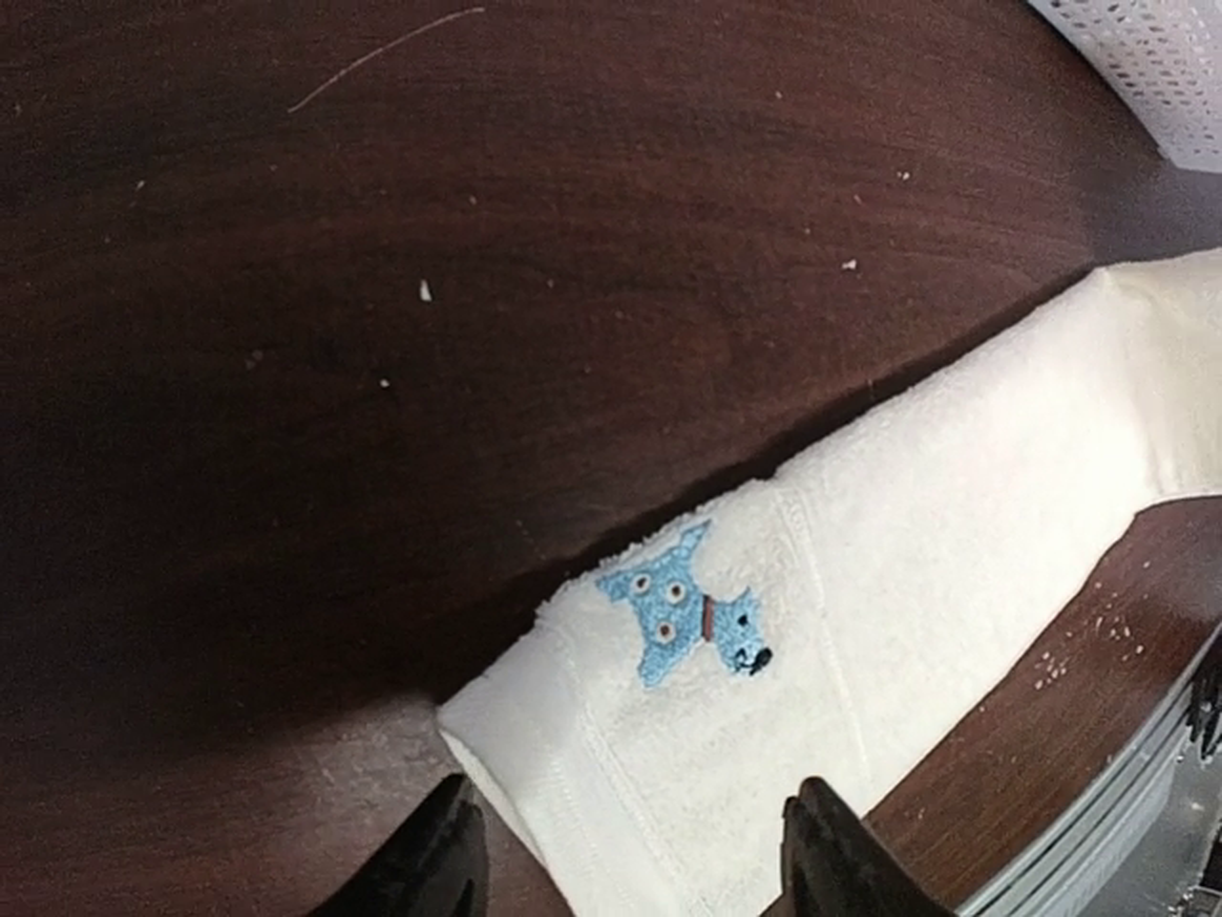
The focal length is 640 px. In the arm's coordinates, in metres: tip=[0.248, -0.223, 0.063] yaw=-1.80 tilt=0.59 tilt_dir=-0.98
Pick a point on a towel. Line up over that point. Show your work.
Towel: pixel (812, 625)
Spot straight below the gripper: (550, 718)
Error right in the image ≈ 0.075 m
Error up in the image ≈ 0.012 m
Image right, in the arm's axes = (cos(yaw), sin(yaw)) = (cos(-1.80), sin(-1.80)) = (-0.227, -0.974)
Image up, in the arm's axes = (-sin(yaw), cos(yaw)) = (0.974, -0.227)
Move = error right · image right + error up · image up = 0.075 · (-0.227, -0.974) + 0.012 · (0.974, -0.227) = (-0.005, -0.076) m
Target = tip + move = (0.248, -0.223) + (-0.005, -0.076) = (0.243, -0.299) m
Length of the move = √((-0.005)² + (-0.076)²) = 0.076 m
Lined up before the move (within 0.02 m)? 0.076 ≥ 0.02, so no
